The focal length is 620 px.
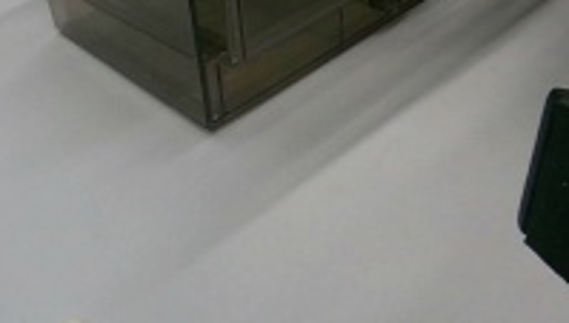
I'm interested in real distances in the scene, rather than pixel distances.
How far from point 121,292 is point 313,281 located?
63 millimetres

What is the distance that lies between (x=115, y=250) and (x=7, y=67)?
15.1cm

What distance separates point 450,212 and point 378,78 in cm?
8.3

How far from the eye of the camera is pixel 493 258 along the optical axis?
0.210 m

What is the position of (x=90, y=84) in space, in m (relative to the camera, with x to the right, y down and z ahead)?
(-0.095, -0.038, 0.292)

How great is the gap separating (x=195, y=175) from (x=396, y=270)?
0.272 ft

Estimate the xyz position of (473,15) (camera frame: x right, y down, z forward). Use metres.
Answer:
(0.091, -0.072, 0.322)

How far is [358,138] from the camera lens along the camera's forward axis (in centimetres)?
25.5

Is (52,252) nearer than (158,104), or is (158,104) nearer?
(52,252)

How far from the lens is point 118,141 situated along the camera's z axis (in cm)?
25.9

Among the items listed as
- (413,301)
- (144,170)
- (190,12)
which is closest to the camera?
(413,301)

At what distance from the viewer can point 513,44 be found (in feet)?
0.988

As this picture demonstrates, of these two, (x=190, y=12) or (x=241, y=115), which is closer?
(x=190, y=12)

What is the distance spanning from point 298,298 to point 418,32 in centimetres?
16.6

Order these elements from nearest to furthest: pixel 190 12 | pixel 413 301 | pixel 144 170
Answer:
pixel 413 301
pixel 190 12
pixel 144 170

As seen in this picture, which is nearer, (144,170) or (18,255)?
(18,255)

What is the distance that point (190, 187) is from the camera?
237 mm

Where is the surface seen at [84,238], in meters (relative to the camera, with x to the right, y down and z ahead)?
(-0.073, 0.028, 0.219)

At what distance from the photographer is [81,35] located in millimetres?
304

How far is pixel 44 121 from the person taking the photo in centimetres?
27.2

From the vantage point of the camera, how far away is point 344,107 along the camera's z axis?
27.1 cm

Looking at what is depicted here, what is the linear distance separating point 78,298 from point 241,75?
111 millimetres

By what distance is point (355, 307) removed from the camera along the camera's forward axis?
0.197 metres
